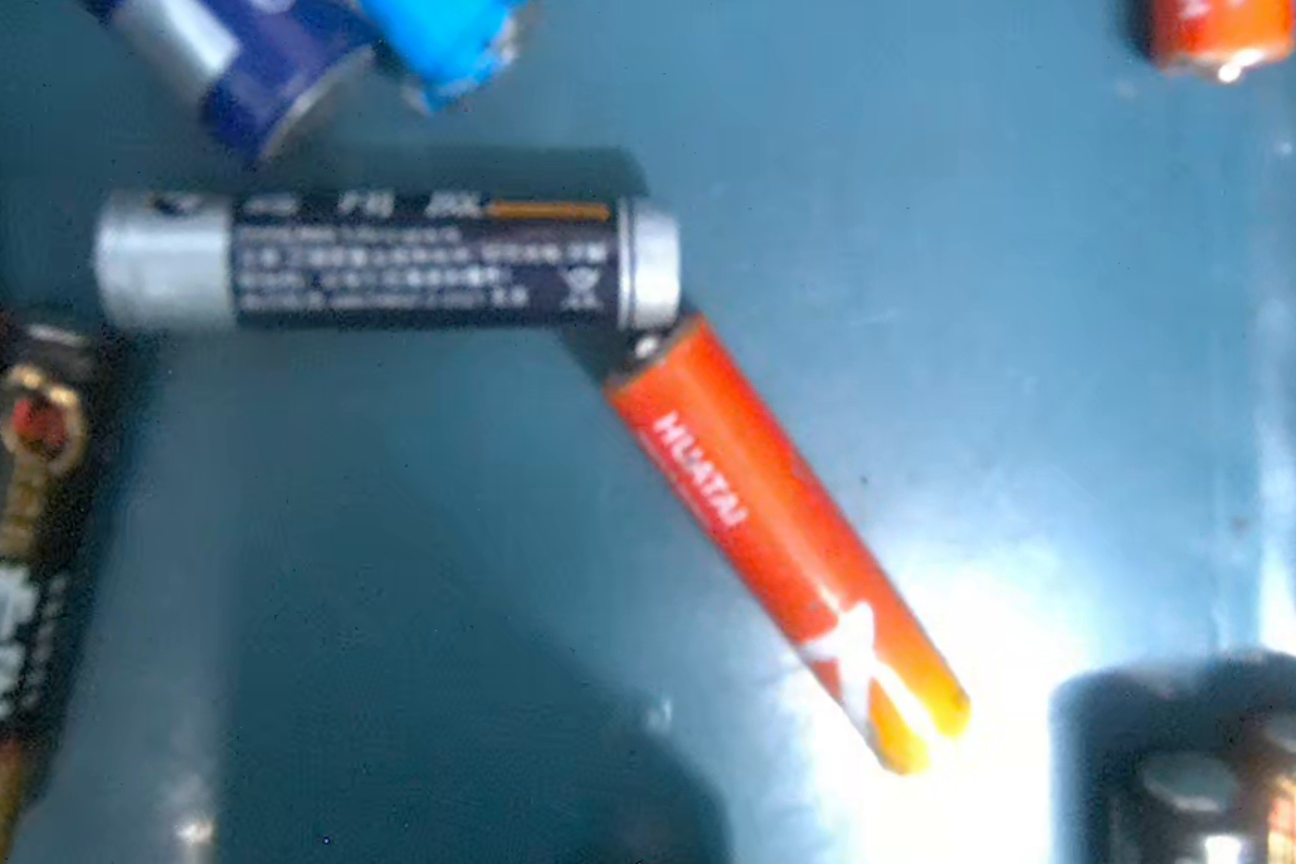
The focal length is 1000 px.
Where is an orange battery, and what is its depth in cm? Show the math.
Pixel: (684, 397)
Edges: (642, 339), (936, 751)
Apparent span = sqrt((936 - 642)**2 + (751 - 339)**2) = 506 px
True span ~ 4.3 cm
Distance = focal length * true span / apparent span = 1000 * 4.3 / 506 = 8.5 cm
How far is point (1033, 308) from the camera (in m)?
0.09
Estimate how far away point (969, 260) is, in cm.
8.8
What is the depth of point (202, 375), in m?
0.08
